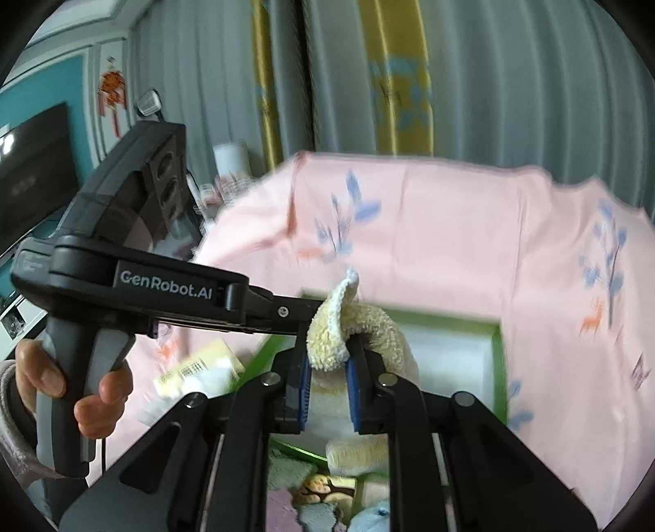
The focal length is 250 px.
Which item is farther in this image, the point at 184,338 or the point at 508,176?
the point at 508,176

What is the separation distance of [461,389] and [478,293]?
19.7cm

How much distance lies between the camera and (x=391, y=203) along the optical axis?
477 mm

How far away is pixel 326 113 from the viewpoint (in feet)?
2.782

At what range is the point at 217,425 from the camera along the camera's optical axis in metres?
0.064

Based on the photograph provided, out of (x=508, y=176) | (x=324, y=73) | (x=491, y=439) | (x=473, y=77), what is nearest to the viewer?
(x=491, y=439)

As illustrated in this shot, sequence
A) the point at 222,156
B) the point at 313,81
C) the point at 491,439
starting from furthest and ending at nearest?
the point at 222,156 > the point at 313,81 > the point at 491,439

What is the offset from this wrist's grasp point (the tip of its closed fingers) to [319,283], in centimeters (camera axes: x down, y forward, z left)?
(-0.8, 32.5, 1.9)

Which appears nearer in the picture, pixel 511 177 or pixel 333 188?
pixel 511 177

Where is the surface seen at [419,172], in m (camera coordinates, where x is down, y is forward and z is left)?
(-0.192, 0.459, -0.183)

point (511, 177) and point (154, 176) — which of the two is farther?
point (511, 177)

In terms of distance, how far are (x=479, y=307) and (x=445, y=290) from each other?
2.77 inches

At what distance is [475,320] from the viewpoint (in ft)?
0.850

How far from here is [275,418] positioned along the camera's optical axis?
68mm

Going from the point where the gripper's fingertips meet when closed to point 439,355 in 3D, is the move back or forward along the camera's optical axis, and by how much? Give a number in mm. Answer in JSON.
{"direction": "forward", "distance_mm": 168}

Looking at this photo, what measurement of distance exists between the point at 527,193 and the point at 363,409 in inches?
19.23

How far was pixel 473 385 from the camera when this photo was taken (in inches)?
9.80

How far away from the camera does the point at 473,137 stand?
640 millimetres

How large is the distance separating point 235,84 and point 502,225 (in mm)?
1304

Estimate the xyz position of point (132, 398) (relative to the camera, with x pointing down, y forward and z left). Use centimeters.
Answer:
(19.7, 25.3, 29.7)

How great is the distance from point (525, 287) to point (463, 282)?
0.402 feet

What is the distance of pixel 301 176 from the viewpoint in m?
0.592

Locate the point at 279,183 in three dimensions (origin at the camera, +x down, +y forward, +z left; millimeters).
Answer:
(-215, 610, 126)

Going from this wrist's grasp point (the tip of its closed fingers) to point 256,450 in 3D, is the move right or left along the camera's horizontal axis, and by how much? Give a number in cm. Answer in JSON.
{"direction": "left", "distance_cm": 2.0}

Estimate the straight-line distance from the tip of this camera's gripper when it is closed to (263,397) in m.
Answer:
0.062

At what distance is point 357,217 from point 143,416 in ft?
1.735

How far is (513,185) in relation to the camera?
36.7 centimetres
